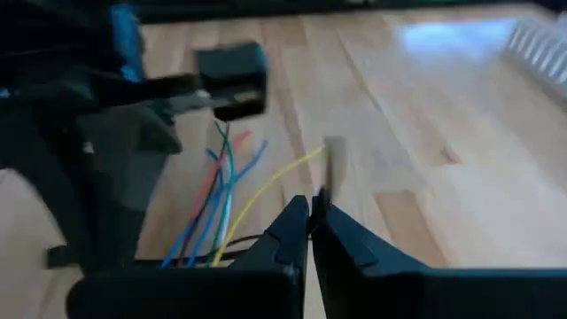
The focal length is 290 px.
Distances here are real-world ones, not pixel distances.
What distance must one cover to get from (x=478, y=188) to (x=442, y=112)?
96 millimetres

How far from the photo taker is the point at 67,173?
0.405 ft

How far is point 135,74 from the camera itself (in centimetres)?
14.3

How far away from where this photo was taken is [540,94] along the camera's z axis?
0.313m

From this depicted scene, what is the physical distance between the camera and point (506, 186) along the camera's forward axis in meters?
0.226

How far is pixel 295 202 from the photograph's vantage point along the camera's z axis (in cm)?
9.8

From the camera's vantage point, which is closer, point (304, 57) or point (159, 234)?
point (159, 234)

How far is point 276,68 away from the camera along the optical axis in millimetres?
352

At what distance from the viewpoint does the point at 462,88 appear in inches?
12.68

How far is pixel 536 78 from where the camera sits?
1.079 feet

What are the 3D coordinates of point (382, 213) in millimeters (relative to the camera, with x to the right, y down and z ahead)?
(72, 39, 209)

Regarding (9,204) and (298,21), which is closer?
(9,204)

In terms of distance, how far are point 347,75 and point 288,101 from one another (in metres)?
0.088

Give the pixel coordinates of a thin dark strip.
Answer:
(320, 191)

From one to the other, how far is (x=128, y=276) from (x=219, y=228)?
17.3 centimetres

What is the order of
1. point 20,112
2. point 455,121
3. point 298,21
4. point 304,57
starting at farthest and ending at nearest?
point 298,21 → point 304,57 → point 455,121 → point 20,112

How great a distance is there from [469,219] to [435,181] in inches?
1.47

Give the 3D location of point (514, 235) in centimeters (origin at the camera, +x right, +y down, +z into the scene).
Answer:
(16.0, 5.2, 19.7)
